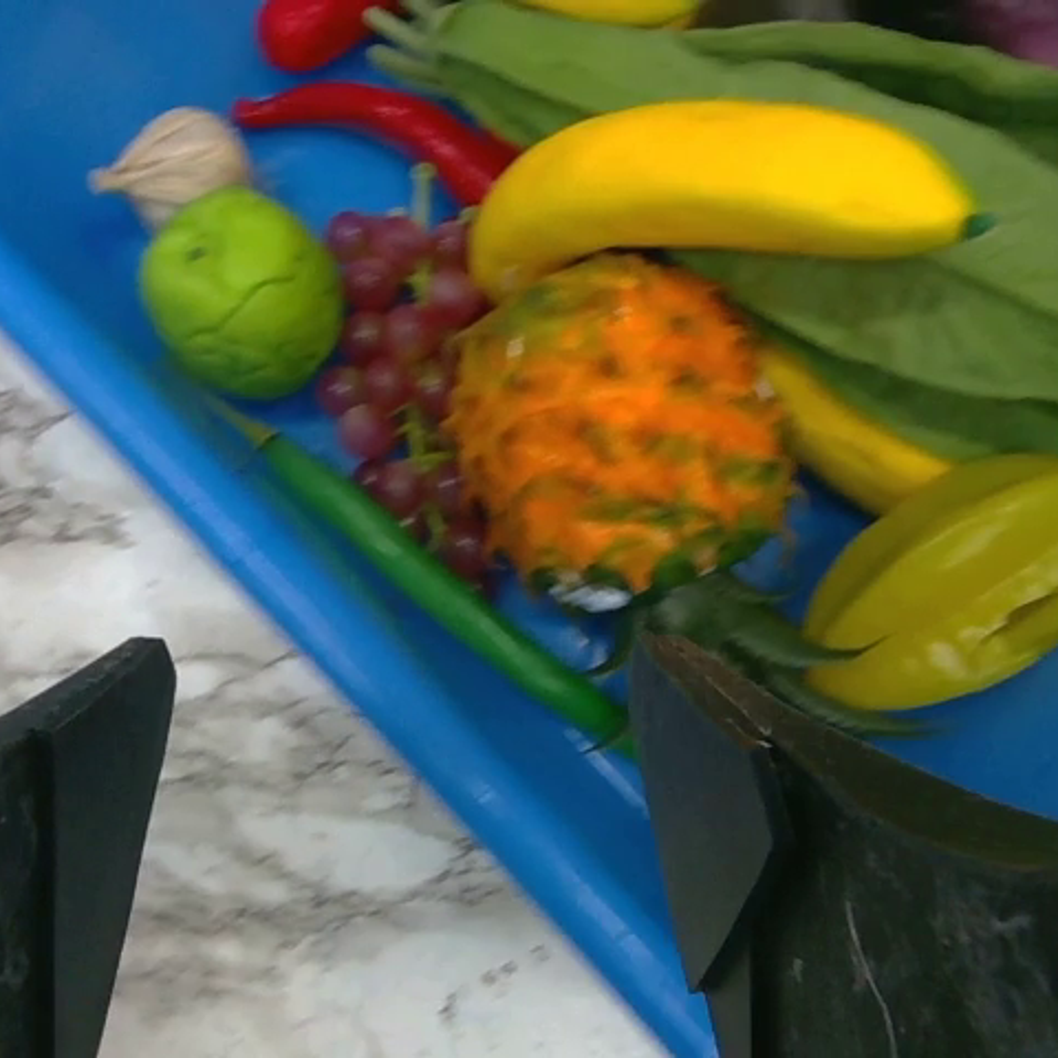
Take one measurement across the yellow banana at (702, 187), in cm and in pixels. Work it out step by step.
Physical span ~ 12.8 cm
Opposite edges: (480, 210), (944, 163)
Span in pixels = sqrt((944 - 480)**2 + (210 - 163)**2) = 466 px
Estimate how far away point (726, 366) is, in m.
0.263
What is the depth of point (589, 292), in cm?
26.8
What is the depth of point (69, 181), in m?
0.323
